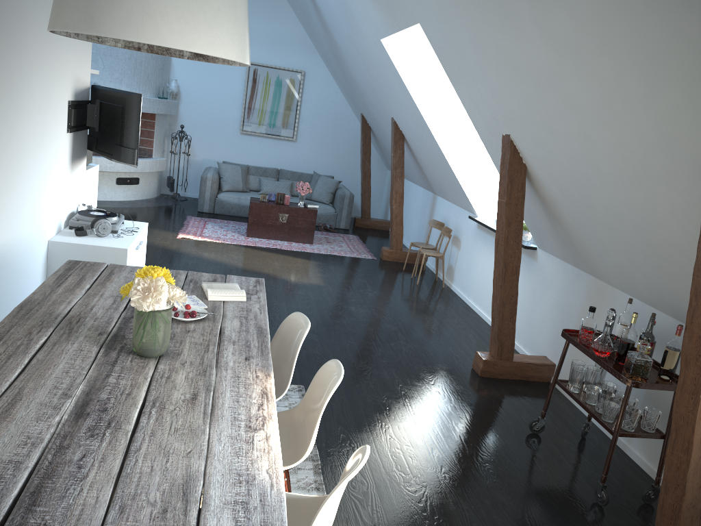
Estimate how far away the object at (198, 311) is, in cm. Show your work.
Endpoints: (172, 313), (208, 314)
True size ≈ 17.0 cm
Size in the image = √((208 − 172)² + (314 − 313)²) = 36 px
Focal length ≈ 610 px
Distance = focal length × true size ÷ size in the image = 610 × 17.0 ÷ 36 = 288.1 cm
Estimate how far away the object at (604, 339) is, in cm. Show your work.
Endpoints: (615, 309), (594, 352)
True size ≈ 27.5 cm
Size in the image = √((615 − 594)² + (352 − 309)²) = 48 px
Distance = focal length × true size ÷ size in the image = 610 × 27.5 ÷ 48 = 349.5 cm
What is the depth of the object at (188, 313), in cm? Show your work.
Endpoints: (178, 314), (198, 313)
True size ≈ 9.9 cm
Size in the image = √((198 − 178)² + (314 − 313)²) = 20 px
Distance = focal length × true size ÷ size in the image = 610 × 9.9 ÷ 20 = 301.9 cm
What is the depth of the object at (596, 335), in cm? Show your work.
Endpoints: (578, 337), (619, 342)
True size ≈ 25.2 cm
Size in the image = √((619 − 578)² + (342 − 337)²) = 41 px
Distance = focal length × true size ÷ size in the image = 610 × 25.2 ÷ 41 = 374.9 cm
